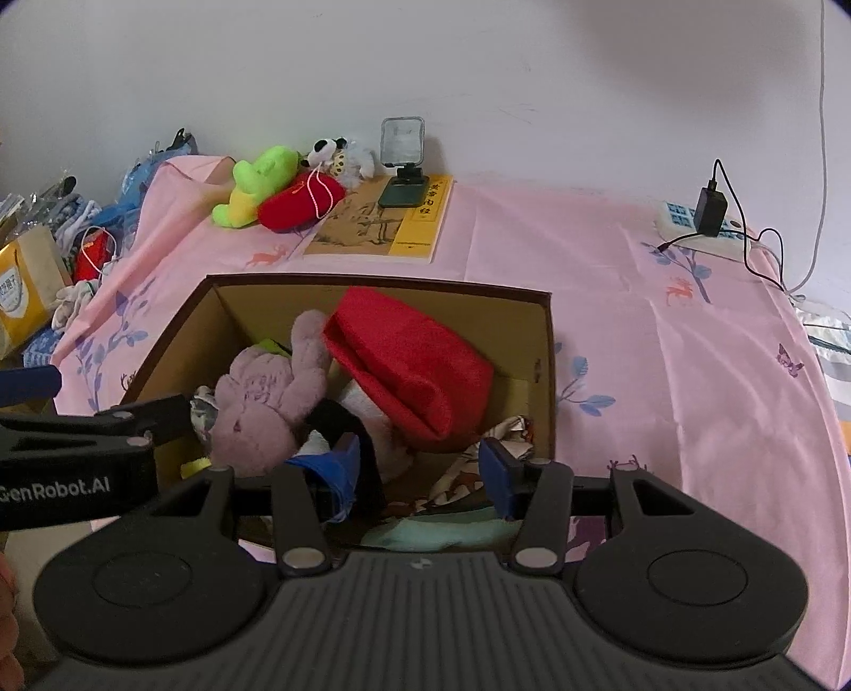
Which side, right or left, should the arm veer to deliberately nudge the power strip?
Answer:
right
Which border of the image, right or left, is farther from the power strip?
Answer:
left
